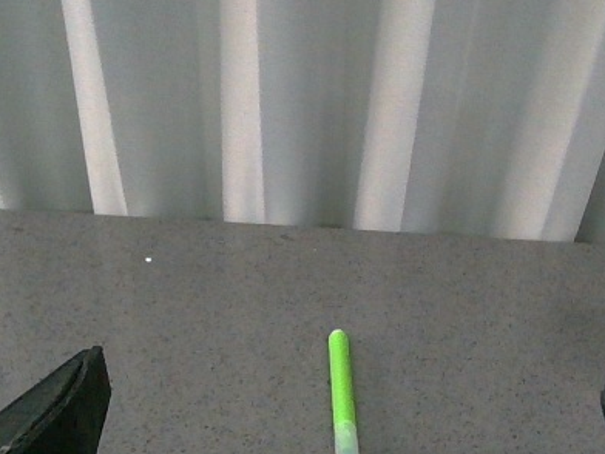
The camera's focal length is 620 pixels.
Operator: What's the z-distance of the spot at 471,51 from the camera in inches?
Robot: 23.8 inches.
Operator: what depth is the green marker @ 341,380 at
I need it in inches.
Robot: 18.0 inches.
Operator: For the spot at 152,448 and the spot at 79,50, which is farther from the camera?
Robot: The spot at 79,50.
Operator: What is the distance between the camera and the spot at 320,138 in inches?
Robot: 25.8 inches.
